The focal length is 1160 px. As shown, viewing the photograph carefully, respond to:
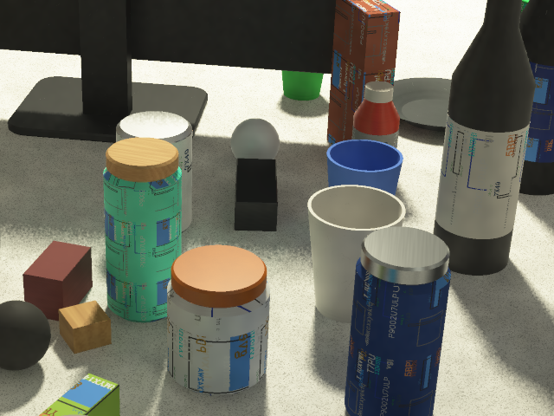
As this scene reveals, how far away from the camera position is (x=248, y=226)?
46.06 inches

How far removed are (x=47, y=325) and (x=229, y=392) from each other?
0.158 metres

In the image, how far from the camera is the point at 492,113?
1036 mm

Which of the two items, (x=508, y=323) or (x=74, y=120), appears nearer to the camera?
(x=508, y=323)

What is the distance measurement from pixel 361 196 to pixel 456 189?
0.098 meters

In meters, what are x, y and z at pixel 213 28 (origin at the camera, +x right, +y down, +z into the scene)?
(-0.074, -0.210, 1.354)

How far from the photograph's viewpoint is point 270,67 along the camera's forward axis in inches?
53.89

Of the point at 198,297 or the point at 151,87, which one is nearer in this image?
the point at 198,297

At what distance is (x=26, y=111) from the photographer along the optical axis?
4.566 feet

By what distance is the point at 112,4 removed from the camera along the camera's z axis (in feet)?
4.346

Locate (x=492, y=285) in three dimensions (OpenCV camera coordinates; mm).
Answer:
(205, 73, 1099)

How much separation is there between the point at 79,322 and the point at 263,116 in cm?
53.0

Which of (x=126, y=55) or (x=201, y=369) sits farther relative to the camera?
(x=126, y=55)

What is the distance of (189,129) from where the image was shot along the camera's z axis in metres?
1.124

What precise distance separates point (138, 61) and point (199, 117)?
222 millimetres

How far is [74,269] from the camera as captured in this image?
3.339ft

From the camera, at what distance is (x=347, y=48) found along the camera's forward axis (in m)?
1.288
